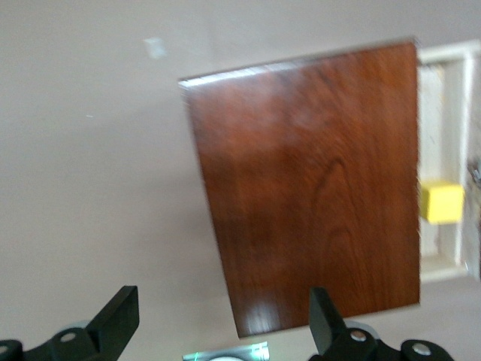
Work out how far left or right the block located at column 441, row 201 is from the claw. Right 28.8 cm.
on the wrist cam picture how far up or down is the block located at column 441, row 201 from where the fingers aim Up 1.7 cm.
Range to the block located at column 441, row 201? 40.4 cm.
